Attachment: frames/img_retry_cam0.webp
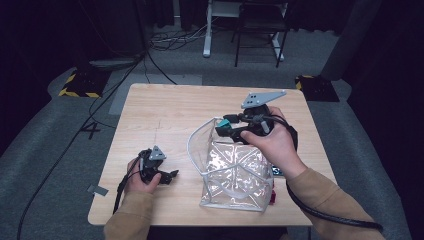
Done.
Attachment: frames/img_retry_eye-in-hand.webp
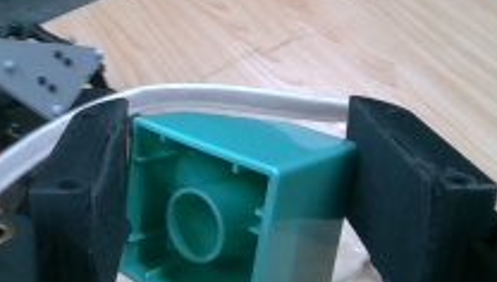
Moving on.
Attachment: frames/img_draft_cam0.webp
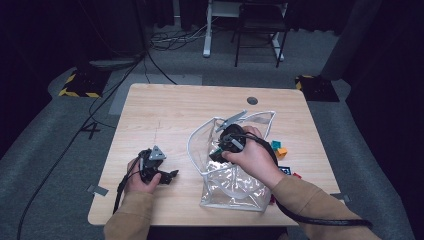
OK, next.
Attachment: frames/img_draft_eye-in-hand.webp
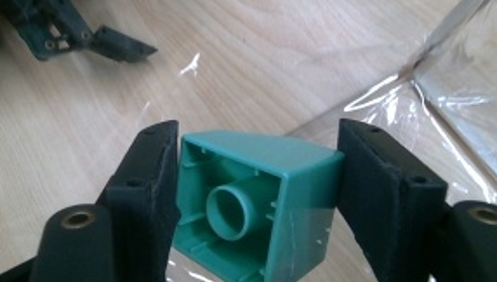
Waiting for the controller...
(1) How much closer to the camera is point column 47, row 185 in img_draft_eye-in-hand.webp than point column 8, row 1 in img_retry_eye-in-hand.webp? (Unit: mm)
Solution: 1053 millimetres.
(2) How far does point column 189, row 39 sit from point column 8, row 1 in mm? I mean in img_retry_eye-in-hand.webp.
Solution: About 1051 millimetres.
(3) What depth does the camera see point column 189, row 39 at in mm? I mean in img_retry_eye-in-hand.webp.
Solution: About 468 millimetres.
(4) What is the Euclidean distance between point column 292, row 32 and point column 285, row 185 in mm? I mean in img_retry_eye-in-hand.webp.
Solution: About 404 millimetres.
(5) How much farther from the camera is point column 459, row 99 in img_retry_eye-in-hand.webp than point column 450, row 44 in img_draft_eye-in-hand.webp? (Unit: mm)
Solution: 172 millimetres.
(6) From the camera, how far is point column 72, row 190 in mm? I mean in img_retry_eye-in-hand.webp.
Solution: About 69 millimetres.
